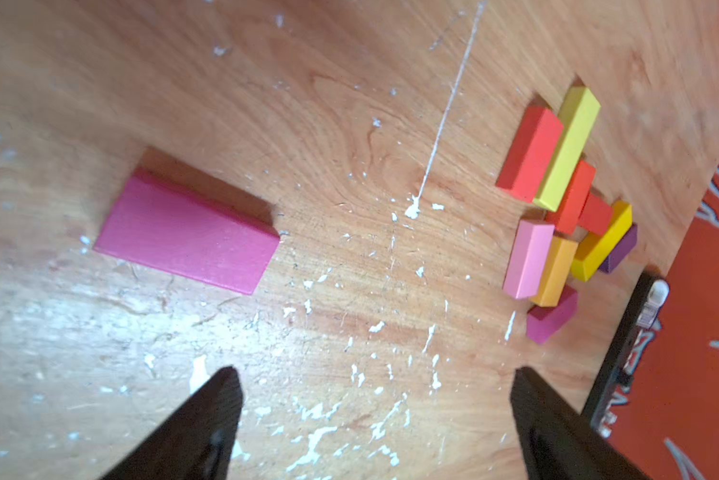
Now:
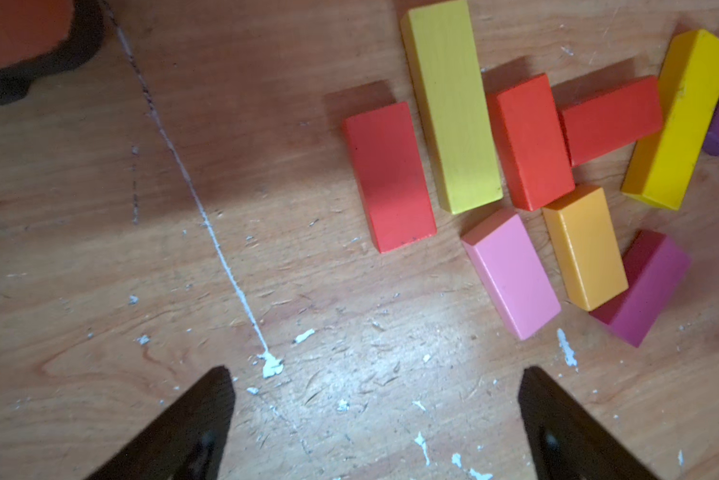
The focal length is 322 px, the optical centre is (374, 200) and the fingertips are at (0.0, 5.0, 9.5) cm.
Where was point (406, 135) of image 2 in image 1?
[549, 145]
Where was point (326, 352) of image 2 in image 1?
[438, 228]
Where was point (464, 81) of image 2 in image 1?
[578, 143]
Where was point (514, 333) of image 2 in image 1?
[510, 292]
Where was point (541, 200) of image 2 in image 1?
[562, 227]
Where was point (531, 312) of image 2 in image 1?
[527, 284]
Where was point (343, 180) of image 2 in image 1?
[508, 137]
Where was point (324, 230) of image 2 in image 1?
[486, 154]
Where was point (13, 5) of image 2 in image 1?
out of view
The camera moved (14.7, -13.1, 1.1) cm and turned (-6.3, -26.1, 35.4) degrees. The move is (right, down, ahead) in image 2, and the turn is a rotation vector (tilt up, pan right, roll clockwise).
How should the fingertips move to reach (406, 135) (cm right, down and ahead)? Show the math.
Same point in image 1: (549, 145)
Lens distortion: small
Corrected for the turn = (549, 145) rotated by (6.3, 26.1, -35.4) degrees = (701, -123)
Disparity in x = 701 − 406 = 295 px
Pixels from centre = 701 − 374 = 327 px
Depth = (focal length × move right − pixels from centre × move ahead) / disparity = (322 × 14.7 − 327 × 1.1) / 295 = (4733.4 − 359.7) / 295 = 4373.7 / 295 = 14.8 cm
Right of the camera ≈ 1.5 cm
Down from the camera ≈ -2.8 cm
From the fingertips = (right, down, depth) − fingertips = (1.5, -2.8, 14.8) − (0.0, 5.0, 9.5) = (1.5, -7.8, 5.3) cm
Between the fingers? no
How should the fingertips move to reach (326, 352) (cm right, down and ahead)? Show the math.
Same point in image 1: (438, 228)
Lens distortion: small
Corrected for the turn = (438, 228) rotated by (6.3, 26.1, -35.4) degrees = (603, 93)
Disparity in x = 603 − 326 = 277 px
Pixels from centre = 603 − 374 = 229 px
Depth = (focal length × move right − pixels from centre × move ahead) / disparity = (322 × 14.7 − 229 × 1.1) / 277 = (4733.4 − 251.9) / 277 = 4481.5 / 277 = 16.2 cm
Right of the camera ≈ -2.4 cm
Down from the camera ≈ 7.2 cm
From the fingertips = (right, down, depth) − fingertips = (-2.4, 7.2, 16.2) − (0.0, 5.0, 9.5) = (-2.4, 2.2, 6.7) cm
Between the fingers? no
